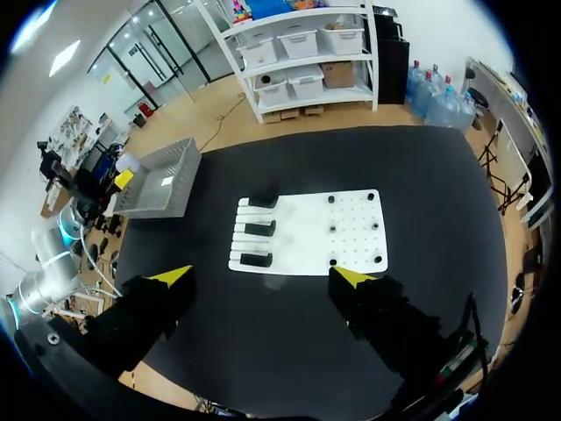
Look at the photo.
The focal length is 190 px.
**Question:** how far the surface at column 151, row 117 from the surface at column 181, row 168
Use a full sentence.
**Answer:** As the crow flies, the surface at column 151, row 117 to the surface at column 181, row 168 is 158.4 in.

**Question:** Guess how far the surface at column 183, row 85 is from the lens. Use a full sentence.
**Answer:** The surface at column 183, row 85 is at a depth of 104.7 in.

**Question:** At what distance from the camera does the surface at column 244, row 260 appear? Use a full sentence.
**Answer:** The camera sees the surface at column 244, row 260 at a depth of 12.6 in.

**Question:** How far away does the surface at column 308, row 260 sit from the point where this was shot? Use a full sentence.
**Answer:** Along the camera's viewing axis, the surface at column 308, row 260 is 12.2 in out.

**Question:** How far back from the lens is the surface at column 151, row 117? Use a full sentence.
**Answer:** The surface at column 151, row 117 sits 123.6 in from the camera.

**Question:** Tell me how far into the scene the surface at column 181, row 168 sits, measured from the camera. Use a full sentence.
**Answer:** The depth of the surface at column 181, row 168 is 17.6 in.

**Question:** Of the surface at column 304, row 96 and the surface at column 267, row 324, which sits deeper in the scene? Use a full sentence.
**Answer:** Between the surface at column 304, row 96 and the surface at column 267, row 324, the greater distance from the camera belongs to the surface at column 304, row 96.

